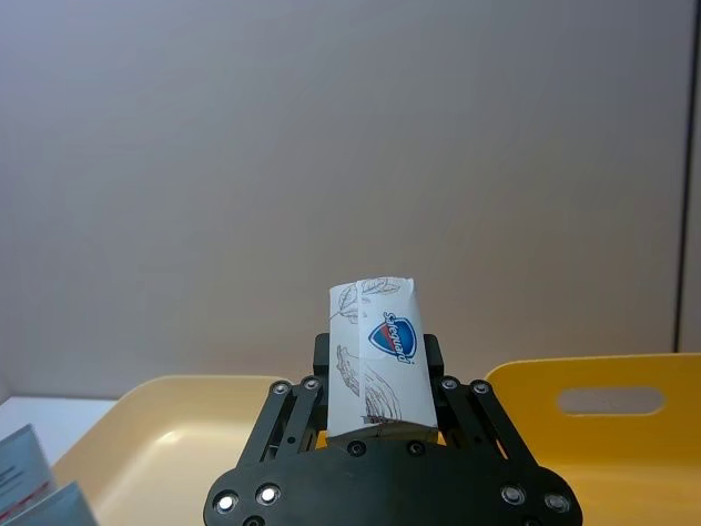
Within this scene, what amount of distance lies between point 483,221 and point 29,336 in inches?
27.44

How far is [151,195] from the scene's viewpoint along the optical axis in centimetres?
47.6

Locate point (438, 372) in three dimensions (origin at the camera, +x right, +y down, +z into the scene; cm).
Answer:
(3.1, 3.9, 15.4)

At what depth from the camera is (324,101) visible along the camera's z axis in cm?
37.8

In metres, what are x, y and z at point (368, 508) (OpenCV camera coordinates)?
(0.004, 0.059, 0.103)

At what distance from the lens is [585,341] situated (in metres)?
0.413

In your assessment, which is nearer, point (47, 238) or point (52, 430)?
point (47, 238)

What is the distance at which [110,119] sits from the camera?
44.9 cm

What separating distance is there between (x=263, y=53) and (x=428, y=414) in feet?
1.123

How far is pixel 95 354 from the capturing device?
64.3 centimetres

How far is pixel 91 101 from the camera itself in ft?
1.463

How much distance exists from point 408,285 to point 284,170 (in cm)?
28.2

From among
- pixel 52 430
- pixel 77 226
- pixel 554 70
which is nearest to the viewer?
pixel 554 70

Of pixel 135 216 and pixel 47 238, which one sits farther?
pixel 47 238

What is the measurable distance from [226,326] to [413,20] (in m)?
0.388

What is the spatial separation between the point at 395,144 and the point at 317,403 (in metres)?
0.280

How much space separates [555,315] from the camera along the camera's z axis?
41.0cm

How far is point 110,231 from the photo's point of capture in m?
0.518

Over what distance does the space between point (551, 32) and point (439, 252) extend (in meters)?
0.196

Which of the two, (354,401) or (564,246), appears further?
(564,246)

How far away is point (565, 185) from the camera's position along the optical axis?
0.355m

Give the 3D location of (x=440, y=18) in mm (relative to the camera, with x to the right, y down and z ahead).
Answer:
(68, -184, 325)

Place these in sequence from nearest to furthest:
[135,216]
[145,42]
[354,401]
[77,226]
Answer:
[354,401]
[145,42]
[135,216]
[77,226]
